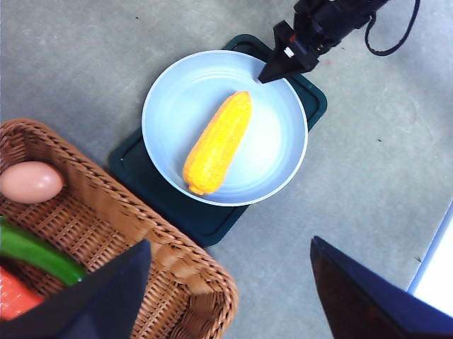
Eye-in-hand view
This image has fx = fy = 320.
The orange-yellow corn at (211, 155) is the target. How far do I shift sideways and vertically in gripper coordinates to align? 2cm to the left / 4cm down
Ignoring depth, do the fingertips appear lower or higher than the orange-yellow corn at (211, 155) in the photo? lower
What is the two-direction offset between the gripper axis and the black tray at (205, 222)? 3cm to the left / 12cm down
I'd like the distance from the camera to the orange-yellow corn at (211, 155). about 36cm
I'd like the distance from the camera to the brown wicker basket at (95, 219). about 36cm
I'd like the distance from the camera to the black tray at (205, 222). about 38cm
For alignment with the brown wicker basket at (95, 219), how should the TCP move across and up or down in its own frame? 15cm to the left / 11cm down
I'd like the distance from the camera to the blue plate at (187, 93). about 42cm
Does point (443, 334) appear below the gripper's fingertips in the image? yes
